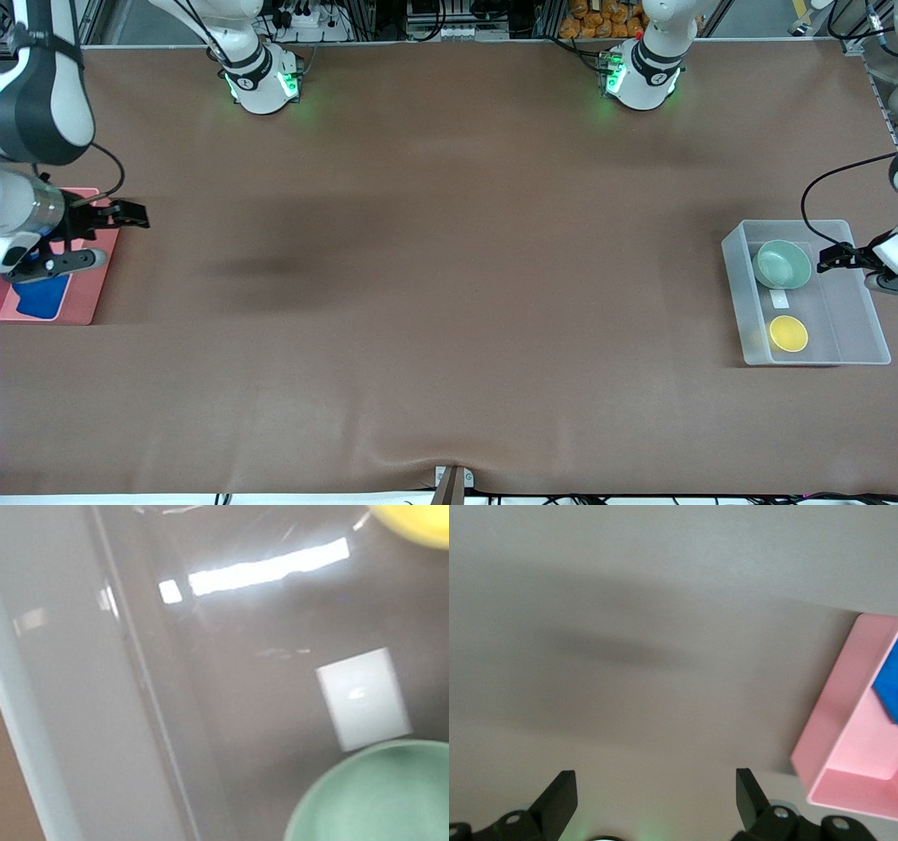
1. Say the depth of point [223, 661].
approx. 30.0 cm
2. Quick one: depth of point [153, 730]?
approx. 31.3 cm
3. How far away from the viewer does point [117, 698] sit?
approx. 29.6 cm
4. Next, the distance between point [304, 745] and point [223, 661].
approx. 5.9 cm
5. Could you estimate how far point [169, 826] is from the camera?
approx. 30.6 cm
